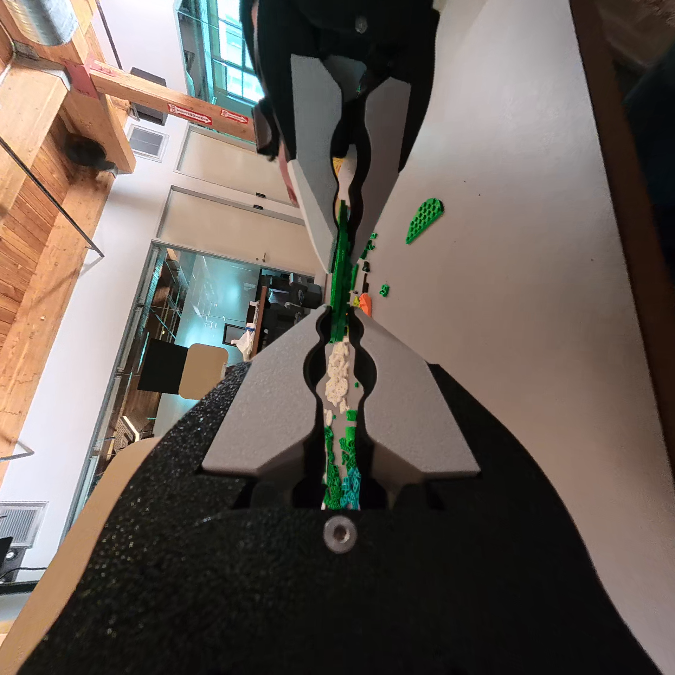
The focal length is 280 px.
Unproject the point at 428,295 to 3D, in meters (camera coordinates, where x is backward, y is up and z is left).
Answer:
(-0.281, 0.042, -0.091)

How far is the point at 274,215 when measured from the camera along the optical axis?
470.7 cm

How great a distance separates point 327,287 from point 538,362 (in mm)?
594

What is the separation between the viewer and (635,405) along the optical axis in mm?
120

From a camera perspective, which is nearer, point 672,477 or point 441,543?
point 441,543

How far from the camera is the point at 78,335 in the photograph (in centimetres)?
341.9

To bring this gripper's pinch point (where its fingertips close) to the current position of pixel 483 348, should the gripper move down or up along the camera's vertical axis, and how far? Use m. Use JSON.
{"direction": "down", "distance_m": 0.023}

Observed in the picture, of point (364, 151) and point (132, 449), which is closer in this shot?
point (364, 151)

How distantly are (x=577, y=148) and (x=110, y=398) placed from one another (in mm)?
4467

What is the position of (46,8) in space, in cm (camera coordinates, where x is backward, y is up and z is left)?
(-200.1, 232.2, 205.6)

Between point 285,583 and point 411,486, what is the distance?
2.9 cm

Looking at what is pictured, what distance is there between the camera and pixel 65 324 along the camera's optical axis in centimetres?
339.9

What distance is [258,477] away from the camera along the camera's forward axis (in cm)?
6.3

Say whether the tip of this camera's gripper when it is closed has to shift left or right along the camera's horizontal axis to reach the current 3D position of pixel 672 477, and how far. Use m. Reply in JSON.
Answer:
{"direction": "right", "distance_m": 0.125}

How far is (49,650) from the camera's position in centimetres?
4.1

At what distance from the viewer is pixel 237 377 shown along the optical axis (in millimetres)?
89

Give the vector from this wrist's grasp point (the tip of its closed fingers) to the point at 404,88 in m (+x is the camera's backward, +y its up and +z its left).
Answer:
(0.004, 0.115, -0.035)

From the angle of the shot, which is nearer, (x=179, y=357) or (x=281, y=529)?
(x=281, y=529)

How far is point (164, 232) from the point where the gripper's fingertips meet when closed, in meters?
4.88

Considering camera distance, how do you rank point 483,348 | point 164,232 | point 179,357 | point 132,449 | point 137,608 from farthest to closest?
1. point 164,232
2. point 179,357
3. point 132,449
4. point 483,348
5. point 137,608

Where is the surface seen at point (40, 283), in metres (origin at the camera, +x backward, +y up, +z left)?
(-3.351, 0.638, 3.517)

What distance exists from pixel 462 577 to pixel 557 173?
0.22 metres

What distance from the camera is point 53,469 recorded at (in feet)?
10.02

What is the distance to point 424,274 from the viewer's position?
296 millimetres

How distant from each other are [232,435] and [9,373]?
15.245 feet

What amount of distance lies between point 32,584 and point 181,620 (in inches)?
35.76

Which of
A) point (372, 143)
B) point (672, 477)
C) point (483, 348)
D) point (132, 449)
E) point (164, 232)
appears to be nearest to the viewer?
point (672, 477)
